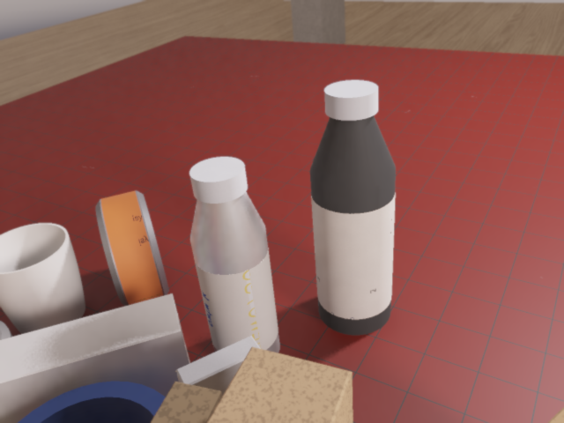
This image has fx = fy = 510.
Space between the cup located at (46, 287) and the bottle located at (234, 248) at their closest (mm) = 109
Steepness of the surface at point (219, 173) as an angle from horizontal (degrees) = 0
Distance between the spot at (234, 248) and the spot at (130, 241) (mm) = 103
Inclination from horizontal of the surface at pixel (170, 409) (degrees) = 0
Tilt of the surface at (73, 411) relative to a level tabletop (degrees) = 90
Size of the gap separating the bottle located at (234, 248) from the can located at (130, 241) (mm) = 45
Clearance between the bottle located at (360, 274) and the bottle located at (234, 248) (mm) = 35
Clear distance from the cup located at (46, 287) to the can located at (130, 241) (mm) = 24
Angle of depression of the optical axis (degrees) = 31
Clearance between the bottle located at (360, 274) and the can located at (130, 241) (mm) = 108
